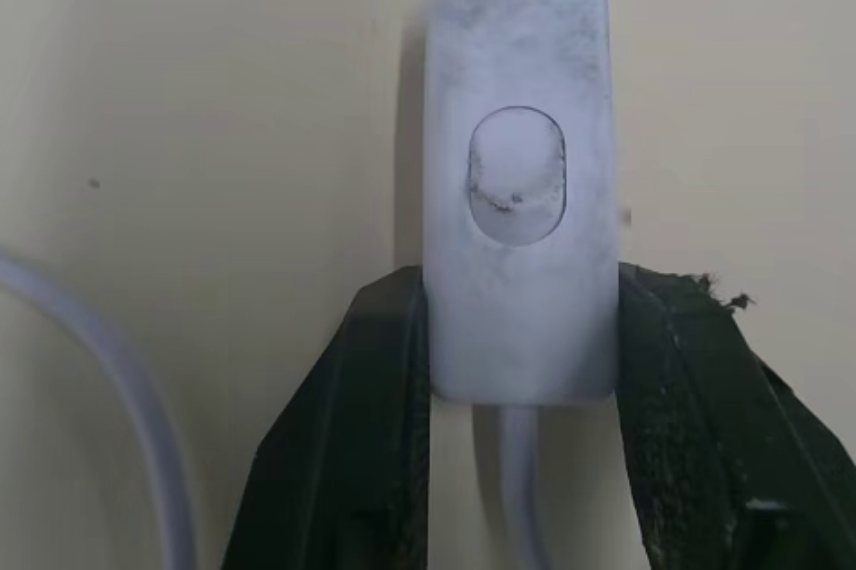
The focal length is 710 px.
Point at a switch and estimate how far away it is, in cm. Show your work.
Position in the image: (520, 240)
Opposite edges: (517, 106), (517, 245)
Size in pixels = 245 - 106 = 139 px
Physical size: about 1.7 cm
Depth = focal length * physical size / size in pixels = 710 * 1.7 / 139 = 8.7 cm
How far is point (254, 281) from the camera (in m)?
0.103
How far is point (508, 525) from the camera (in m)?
0.096
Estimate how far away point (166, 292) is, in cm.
10.1
